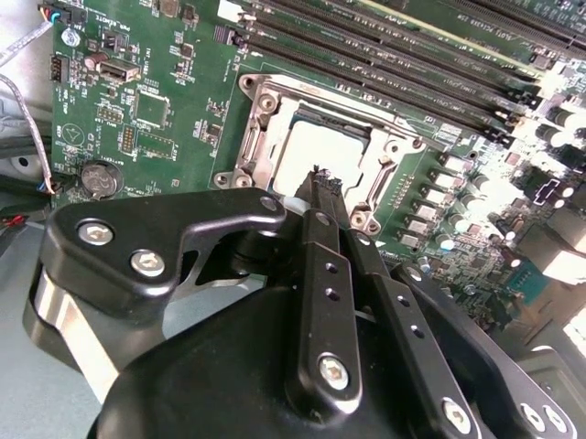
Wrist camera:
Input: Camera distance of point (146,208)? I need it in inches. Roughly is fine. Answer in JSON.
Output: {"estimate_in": 3}
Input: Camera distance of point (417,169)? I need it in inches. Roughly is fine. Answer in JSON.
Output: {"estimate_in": 8}
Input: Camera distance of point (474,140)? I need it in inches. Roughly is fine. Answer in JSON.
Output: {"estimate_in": 8}
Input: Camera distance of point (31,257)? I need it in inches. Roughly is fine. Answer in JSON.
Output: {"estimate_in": 8}
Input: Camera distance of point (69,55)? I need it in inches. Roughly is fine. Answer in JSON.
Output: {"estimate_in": 7}
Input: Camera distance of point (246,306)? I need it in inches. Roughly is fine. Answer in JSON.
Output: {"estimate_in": 3}
